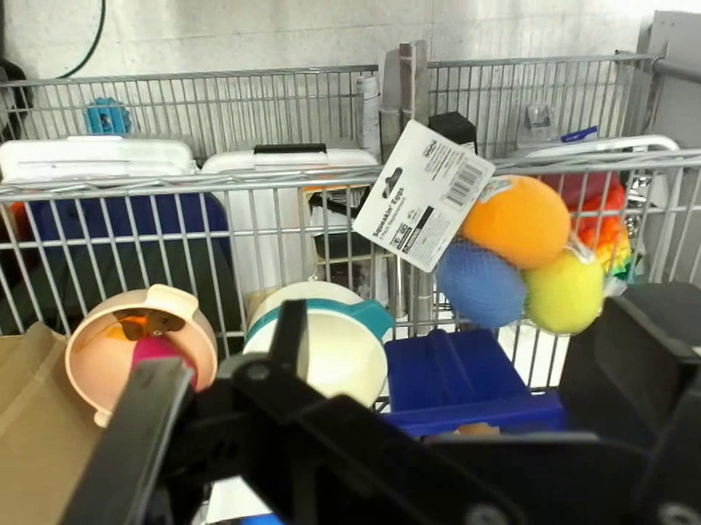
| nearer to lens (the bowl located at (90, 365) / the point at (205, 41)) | The bowl located at (90, 365). |
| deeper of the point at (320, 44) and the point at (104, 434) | The point at (320, 44). |
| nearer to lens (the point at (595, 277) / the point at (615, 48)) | The point at (595, 277). |
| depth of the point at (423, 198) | 42.0 cm. |
